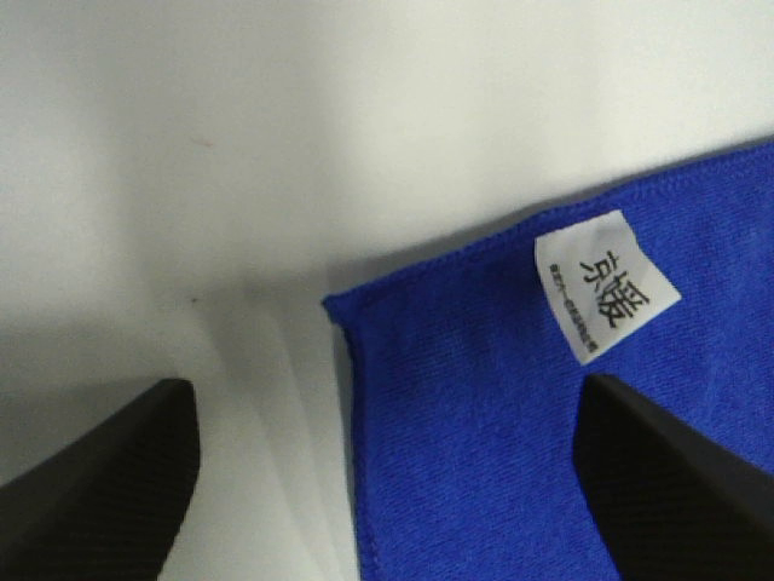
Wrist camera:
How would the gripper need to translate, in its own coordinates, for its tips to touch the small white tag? Right by 5.5 cm, then up by 1.5 cm, then forward by 3.2 cm.
